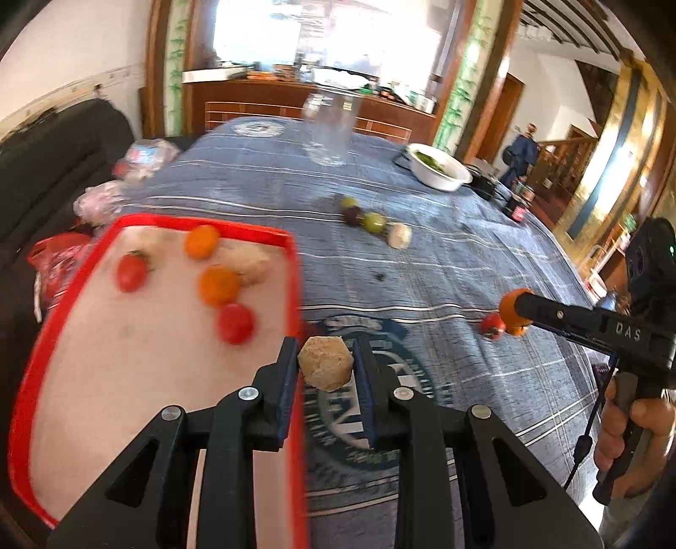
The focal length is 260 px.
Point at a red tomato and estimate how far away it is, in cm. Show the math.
Position in the image: (235, 319)
Opposite edges: (232, 344), (240, 303)
Size in pixels = √((240 - 232)² + (344 - 303)²) = 42 px
Real size ≈ 3.0 cm
Depth = focal length × real size / size in pixels = 260 × 3.0 / 42 = 18.6 cm
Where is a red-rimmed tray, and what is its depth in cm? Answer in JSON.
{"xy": [106, 252], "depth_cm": 19.6}
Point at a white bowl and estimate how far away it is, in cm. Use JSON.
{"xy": [449, 162], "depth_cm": 51.9}
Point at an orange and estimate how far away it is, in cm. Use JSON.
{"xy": [219, 284], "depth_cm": 19.1}
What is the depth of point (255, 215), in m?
0.31
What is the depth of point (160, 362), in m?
0.16
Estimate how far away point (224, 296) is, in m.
0.19
